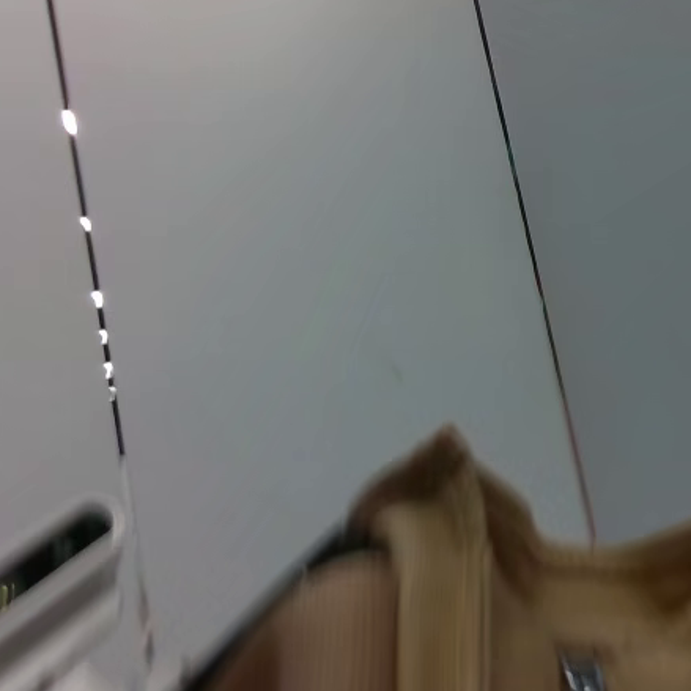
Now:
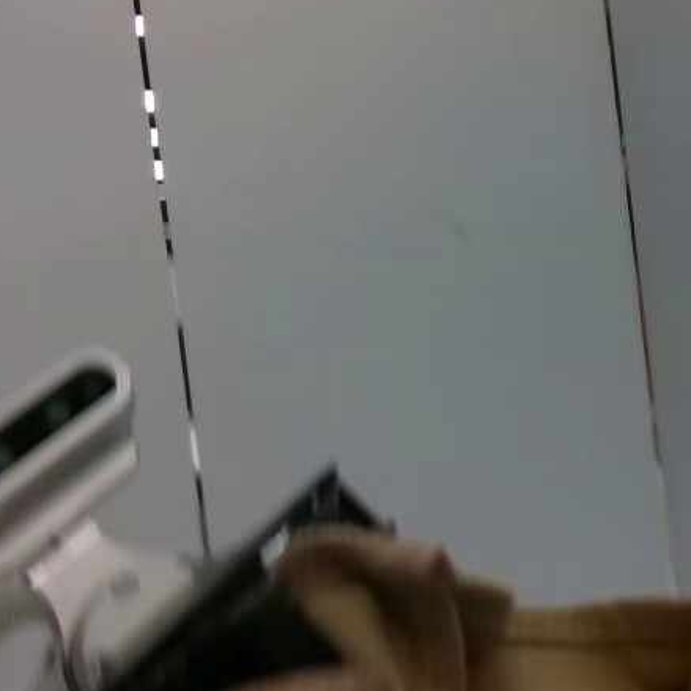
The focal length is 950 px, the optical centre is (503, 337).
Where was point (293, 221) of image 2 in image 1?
[239, 395]
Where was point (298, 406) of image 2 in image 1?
[252, 576]
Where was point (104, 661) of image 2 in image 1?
out of view
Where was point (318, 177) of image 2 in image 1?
[261, 351]
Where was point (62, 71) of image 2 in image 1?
[12, 275]
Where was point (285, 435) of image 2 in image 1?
[240, 606]
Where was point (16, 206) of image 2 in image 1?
out of view
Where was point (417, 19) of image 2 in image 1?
[345, 205]
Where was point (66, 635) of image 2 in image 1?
out of view
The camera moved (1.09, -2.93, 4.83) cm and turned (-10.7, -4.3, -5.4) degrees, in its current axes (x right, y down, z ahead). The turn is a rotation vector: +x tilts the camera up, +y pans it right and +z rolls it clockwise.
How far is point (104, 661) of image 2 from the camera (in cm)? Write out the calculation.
Match in image 1: out of view, so can't triangulate
Depth by eye ≈ 27.4 cm
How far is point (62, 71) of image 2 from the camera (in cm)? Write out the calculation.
Match in image 1: (12, 275)
Lens distortion: too large to triangulate
Depth by eye ≈ 73.9 cm
